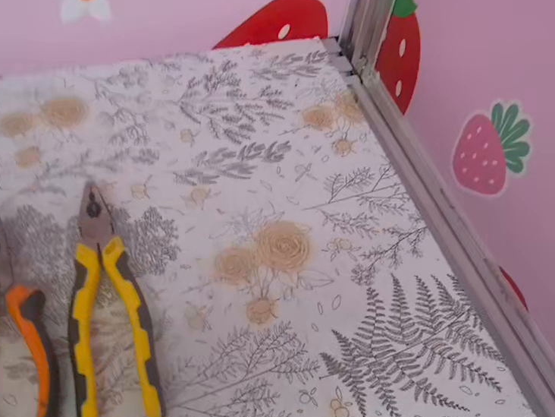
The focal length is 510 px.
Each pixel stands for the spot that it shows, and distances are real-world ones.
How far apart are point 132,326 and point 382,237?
0.658ft

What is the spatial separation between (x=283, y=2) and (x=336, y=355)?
35.4 centimetres

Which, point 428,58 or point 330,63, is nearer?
point 428,58

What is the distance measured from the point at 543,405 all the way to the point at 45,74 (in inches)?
19.10

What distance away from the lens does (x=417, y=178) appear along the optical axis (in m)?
0.46

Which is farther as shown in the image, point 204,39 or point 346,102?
point 204,39

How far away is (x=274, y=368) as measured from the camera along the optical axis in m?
0.33

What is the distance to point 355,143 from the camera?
474mm

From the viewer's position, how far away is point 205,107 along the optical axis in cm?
48.5

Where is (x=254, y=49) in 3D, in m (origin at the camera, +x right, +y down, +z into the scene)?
(-0.027, -0.147, 0.553)

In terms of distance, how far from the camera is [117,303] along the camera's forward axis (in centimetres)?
34.0

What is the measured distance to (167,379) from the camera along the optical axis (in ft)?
1.02

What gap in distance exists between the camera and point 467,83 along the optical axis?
0.46m

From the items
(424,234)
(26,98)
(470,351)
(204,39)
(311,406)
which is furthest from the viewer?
(204,39)

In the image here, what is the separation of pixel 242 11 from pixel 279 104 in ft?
0.35

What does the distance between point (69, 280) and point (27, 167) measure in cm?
11.9

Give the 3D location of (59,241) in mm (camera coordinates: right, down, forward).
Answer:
(-164, 23, 370)

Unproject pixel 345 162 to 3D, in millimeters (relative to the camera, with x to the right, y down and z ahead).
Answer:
(56, -34, 458)

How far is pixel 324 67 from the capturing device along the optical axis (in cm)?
54.0

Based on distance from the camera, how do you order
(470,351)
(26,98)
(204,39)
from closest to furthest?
(470,351) → (26,98) → (204,39)

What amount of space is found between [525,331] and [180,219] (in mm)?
261

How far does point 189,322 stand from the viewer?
1.112 feet

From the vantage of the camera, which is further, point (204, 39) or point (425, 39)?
point (204, 39)
